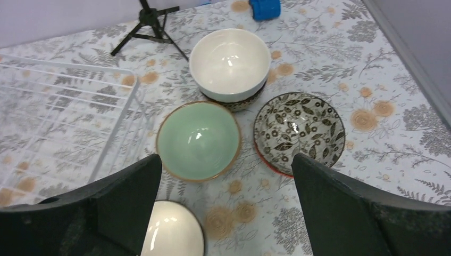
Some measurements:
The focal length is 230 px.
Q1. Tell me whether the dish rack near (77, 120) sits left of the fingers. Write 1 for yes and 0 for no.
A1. 1

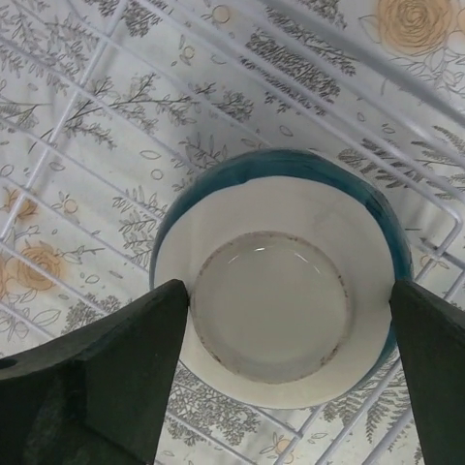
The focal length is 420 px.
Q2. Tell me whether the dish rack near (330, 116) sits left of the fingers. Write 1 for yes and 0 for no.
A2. 0

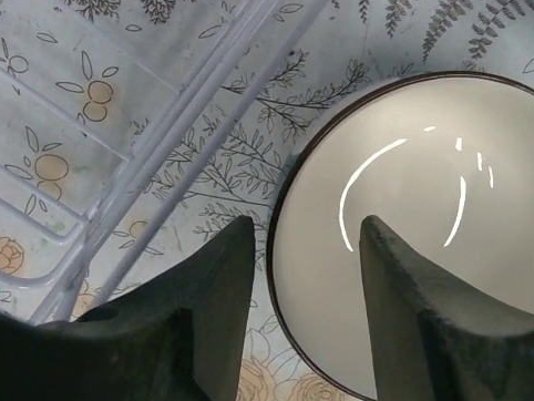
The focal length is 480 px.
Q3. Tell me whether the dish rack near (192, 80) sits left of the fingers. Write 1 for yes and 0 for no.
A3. 1

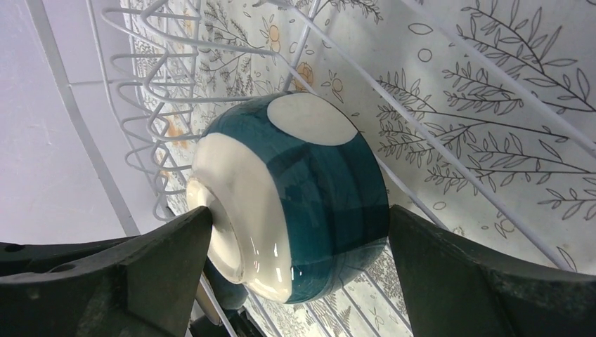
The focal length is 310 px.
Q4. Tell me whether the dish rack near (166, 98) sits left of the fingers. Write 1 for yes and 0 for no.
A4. 1

